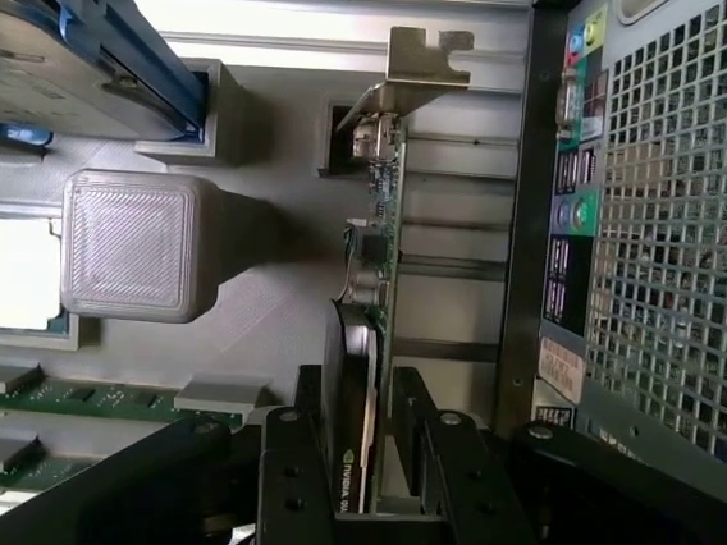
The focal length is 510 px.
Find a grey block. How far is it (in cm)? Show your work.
Position in the image: (132, 243)
Edge pixels: (62, 244), (220, 250)
Size in pixels = √((220 - 62)² + (250 - 244)²) = 158 px
Actual size ≈ 3.0 cm
Distance from the camera = focal length · actual size / size in pixels = 510 · 3.0 / 158 = 9.7 cm
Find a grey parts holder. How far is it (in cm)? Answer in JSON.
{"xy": [280, 320], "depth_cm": 23.8}
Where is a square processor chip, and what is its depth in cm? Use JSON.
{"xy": [17, 270], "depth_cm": 23.0}
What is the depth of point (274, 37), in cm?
23.8
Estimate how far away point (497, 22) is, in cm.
23.3
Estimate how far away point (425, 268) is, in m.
0.240
